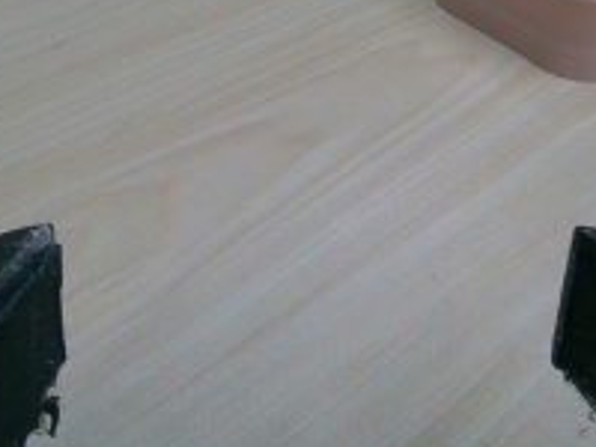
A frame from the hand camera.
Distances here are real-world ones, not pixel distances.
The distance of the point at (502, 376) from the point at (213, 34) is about 17.5 cm.
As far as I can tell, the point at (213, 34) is 26.8 cm from the camera.
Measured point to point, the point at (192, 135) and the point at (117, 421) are 10.6 cm apart.
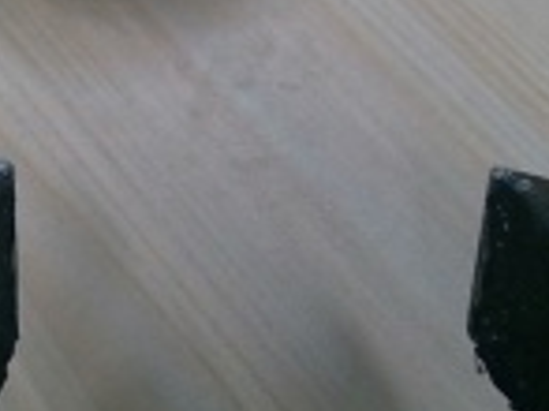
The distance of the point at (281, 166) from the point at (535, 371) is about 6.2 cm.
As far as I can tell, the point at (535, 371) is 9.0 cm from the camera.
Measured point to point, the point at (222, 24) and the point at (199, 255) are 4.4 cm apart.
